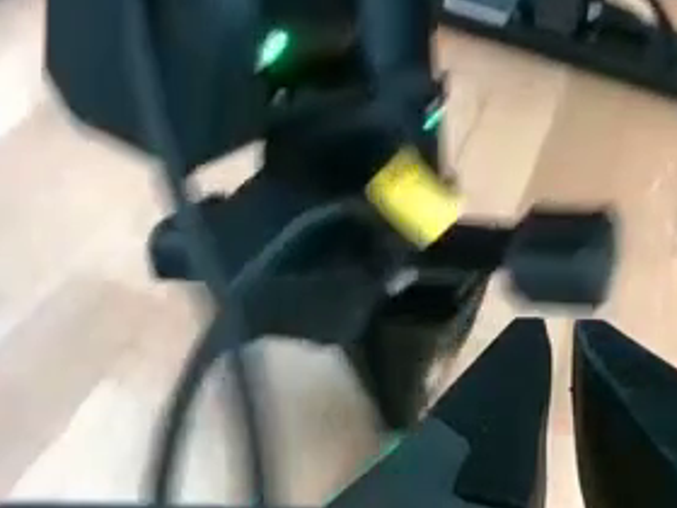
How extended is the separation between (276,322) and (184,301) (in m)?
0.156

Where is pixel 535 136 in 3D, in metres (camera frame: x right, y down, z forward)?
(0.130, -0.077, 0.501)

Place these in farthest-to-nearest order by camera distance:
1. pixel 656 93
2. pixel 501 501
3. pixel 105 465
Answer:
pixel 656 93, pixel 105 465, pixel 501 501

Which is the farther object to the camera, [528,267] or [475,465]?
[528,267]

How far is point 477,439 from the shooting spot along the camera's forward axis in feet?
0.228

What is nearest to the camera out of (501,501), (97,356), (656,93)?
(501,501)

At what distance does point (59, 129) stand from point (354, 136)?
0.281 m

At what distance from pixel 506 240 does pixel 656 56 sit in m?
0.368

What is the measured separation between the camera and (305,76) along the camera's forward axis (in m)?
0.227

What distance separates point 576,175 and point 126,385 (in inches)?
11.34

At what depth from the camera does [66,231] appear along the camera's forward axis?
41.9 centimetres

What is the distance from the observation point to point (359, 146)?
9.69 inches

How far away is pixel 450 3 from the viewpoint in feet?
1.882

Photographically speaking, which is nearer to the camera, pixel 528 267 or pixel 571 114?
pixel 528 267

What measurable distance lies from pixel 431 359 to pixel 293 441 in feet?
0.254

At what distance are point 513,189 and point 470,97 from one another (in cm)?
9.3

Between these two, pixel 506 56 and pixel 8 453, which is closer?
pixel 8 453

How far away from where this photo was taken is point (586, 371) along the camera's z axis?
87 mm

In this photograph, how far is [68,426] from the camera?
344 millimetres

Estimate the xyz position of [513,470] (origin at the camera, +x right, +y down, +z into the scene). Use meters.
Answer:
(0.015, 0.018, 0.064)

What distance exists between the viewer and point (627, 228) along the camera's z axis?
448mm

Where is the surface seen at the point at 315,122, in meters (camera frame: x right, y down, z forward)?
(-0.006, -0.041, 0.245)

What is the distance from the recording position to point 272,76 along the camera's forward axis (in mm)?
207
